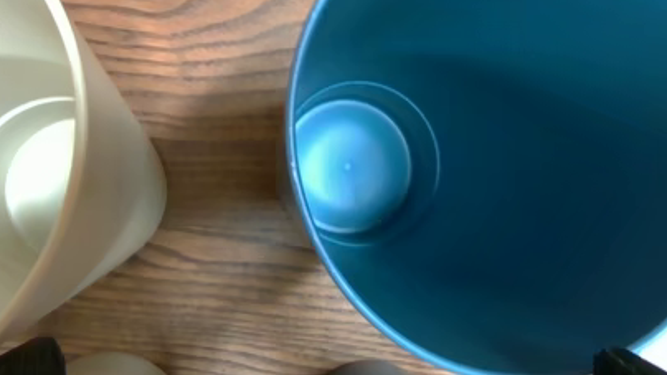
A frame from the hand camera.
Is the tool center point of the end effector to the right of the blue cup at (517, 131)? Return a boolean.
False
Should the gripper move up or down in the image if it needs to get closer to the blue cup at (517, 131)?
Up
